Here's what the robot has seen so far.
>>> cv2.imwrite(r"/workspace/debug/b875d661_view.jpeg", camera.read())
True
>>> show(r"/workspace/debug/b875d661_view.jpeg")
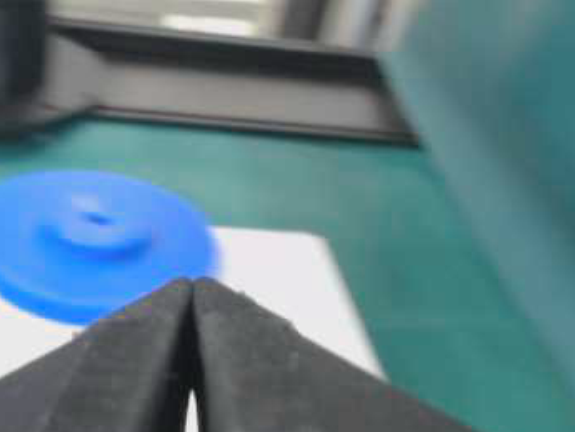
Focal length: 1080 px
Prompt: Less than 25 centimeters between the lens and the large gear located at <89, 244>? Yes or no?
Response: No.

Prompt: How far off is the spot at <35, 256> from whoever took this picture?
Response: 59.3 centimeters.

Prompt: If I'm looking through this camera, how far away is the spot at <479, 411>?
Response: 58.4 centimeters.

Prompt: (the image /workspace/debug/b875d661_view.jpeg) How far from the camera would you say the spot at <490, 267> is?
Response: 71.7 centimeters.

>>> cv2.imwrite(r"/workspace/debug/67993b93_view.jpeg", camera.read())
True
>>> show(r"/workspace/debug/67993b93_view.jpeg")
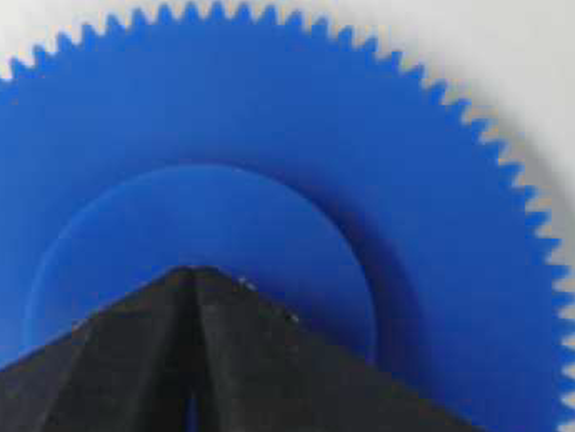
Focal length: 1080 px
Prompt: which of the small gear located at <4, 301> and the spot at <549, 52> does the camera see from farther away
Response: The spot at <549, 52>.

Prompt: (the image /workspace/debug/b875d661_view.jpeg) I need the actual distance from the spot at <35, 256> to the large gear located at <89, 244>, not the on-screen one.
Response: 3.1 centimeters.

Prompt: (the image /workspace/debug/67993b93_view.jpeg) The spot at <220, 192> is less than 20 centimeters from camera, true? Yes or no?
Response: Yes.

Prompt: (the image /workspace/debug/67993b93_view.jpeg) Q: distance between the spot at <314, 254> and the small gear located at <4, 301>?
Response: 4.9 centimeters.

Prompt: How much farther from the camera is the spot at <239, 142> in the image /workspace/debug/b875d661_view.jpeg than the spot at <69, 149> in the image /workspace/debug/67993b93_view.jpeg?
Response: 63.3 centimeters.

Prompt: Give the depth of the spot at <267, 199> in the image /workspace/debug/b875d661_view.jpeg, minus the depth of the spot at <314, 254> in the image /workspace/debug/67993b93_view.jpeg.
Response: 57.3 centimeters.

